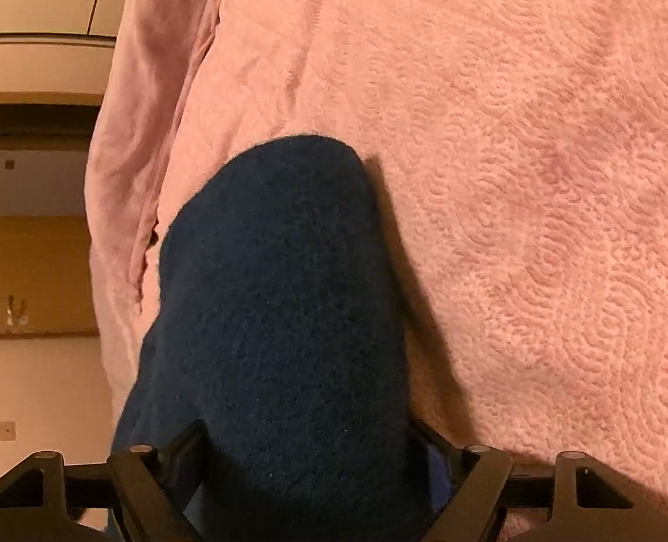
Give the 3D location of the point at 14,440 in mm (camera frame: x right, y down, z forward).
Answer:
(-1270, 638, 1270)

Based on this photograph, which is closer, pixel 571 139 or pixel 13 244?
pixel 571 139

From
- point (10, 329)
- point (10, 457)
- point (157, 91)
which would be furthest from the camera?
point (10, 329)

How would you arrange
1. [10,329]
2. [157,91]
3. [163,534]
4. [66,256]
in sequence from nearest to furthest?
1. [163,534]
2. [157,91]
3. [10,329]
4. [66,256]

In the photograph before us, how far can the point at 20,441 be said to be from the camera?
128.3 centimetres

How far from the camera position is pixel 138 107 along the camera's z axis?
1.733 ft

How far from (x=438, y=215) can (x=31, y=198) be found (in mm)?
3541

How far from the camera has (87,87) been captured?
1697 millimetres

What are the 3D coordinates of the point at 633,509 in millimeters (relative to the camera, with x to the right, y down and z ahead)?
(57, 41, 56)

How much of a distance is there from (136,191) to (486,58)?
0.57 m

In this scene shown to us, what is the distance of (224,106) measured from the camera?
0.41 meters

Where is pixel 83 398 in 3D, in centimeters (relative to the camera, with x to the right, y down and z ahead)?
(-107.2, 52.5, 156.7)

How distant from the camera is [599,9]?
101mm

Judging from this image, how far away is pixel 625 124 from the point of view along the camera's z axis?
99 millimetres

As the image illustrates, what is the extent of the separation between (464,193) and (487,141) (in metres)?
0.02

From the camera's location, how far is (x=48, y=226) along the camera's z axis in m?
1.98

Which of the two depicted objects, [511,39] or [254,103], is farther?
[254,103]

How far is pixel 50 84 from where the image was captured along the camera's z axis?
1.59 m

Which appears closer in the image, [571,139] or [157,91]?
[571,139]

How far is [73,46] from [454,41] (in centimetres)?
207.3

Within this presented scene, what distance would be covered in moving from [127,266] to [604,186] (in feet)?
2.21

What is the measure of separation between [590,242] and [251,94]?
32.8cm

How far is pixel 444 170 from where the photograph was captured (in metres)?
0.16
